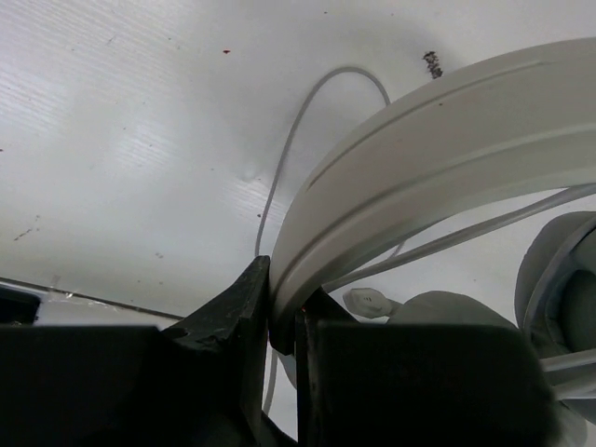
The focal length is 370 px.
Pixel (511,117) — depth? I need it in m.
Its depth is about 0.070 m.
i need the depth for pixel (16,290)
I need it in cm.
Pixel (16,290) sits about 38.5 cm away.
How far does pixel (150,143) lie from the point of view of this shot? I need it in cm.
Maybe 33.0 cm.
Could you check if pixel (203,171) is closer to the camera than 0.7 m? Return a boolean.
True
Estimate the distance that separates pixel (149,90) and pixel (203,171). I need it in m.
0.085 m or so.
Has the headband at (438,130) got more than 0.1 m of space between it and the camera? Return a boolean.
False
